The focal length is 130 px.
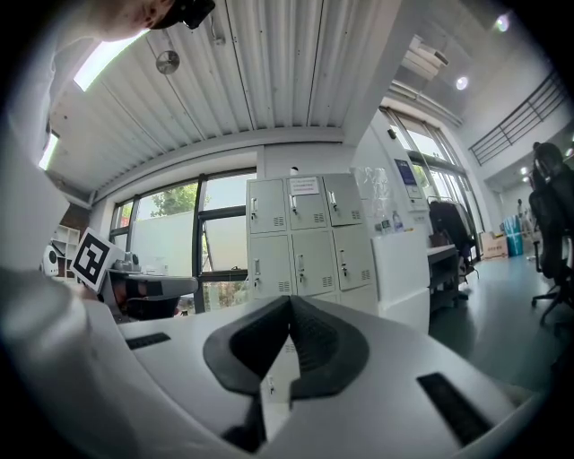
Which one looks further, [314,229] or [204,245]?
[204,245]

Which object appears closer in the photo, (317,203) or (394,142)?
(317,203)

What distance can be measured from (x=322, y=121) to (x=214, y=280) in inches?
101.38

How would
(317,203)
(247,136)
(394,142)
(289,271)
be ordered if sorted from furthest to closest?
(394,142) > (247,136) > (317,203) > (289,271)

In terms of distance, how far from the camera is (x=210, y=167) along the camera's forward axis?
180.8 cm

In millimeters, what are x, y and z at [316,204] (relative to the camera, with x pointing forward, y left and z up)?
(1000, -205, 185)

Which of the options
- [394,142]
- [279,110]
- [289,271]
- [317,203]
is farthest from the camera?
[394,142]

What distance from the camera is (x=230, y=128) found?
1.535m

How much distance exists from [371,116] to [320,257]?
175.8cm

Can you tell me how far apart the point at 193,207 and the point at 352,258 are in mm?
2232

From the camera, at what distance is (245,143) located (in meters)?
1.619

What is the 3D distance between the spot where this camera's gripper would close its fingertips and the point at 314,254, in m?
0.835

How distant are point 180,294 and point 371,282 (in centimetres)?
107.4

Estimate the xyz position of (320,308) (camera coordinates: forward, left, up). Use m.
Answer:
(0.076, -0.020, -0.049)

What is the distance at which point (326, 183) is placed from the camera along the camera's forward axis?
3.392 feet

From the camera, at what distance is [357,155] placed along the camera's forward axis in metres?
1.673

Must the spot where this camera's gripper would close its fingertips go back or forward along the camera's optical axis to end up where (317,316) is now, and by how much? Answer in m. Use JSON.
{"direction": "back", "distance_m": 0.040}

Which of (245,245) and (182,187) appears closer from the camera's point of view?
(245,245)

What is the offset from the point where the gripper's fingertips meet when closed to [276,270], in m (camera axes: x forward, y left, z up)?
(0.786, 0.076, -0.224)

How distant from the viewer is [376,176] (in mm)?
1138

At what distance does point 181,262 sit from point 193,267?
309mm

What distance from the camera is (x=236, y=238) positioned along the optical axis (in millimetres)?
1719

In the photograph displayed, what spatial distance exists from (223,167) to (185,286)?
2.172 meters

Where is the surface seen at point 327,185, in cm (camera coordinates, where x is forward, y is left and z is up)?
(102.9, -31.0, 35.3)

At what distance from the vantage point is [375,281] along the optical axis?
86.0cm

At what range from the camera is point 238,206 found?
174.3cm

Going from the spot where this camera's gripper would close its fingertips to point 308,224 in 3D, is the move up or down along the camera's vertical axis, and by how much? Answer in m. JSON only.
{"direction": "up", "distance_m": 0.087}
